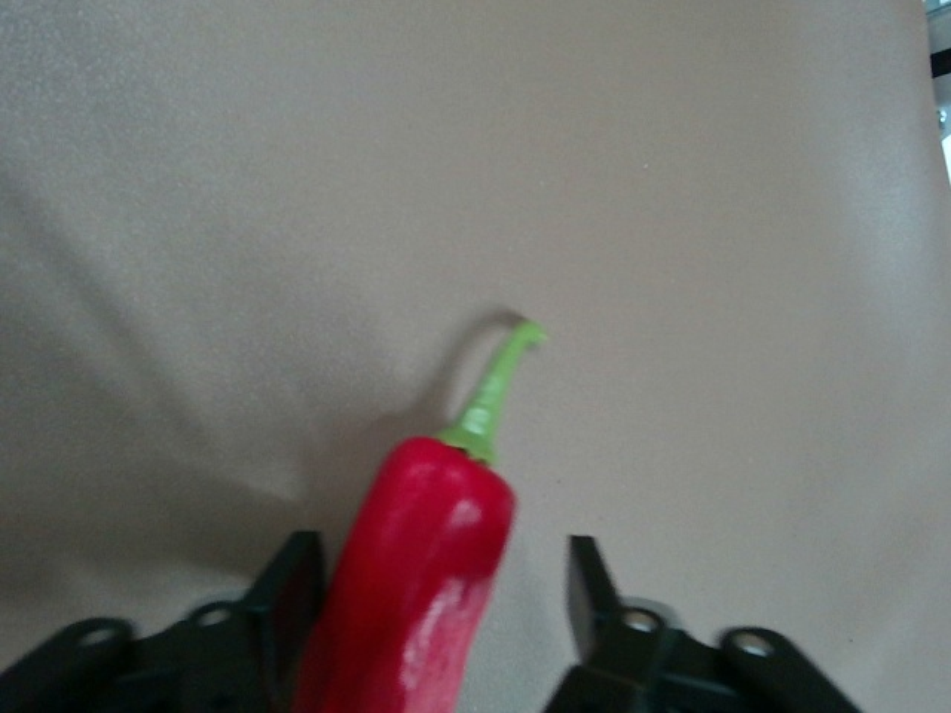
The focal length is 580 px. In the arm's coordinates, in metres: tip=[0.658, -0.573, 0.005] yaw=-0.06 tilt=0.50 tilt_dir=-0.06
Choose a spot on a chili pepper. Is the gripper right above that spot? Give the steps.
Chili pepper: pixel (410, 585)
Spot straight below the gripper: (444, 580)
Offset right in the image ~ -0.021 m
Offset up in the image ~ 0.016 m
Image right, in the arm's axes = (cos(yaw), sin(yaw)) = (cos(-0.06), sin(-0.06)) = (0.998, -0.060)
Image up, in the arm's axes = (-sin(yaw), cos(yaw)) = (0.060, 0.998)
Move = offset right * image right + offset up * image up = -0.021 * (0.998, -0.060) + 0.016 * (0.060, 0.998) = (-0.020, 0.017) m
New position = tip + move = (0.658, -0.573) + (-0.020, 0.017) = (0.638, -0.556) m
Length of the move = sqrt((-0.020)**2 + 0.017**2) = 0.026 m
Lined up (within 0.02 m)? 0.026 >= 0.02, so no
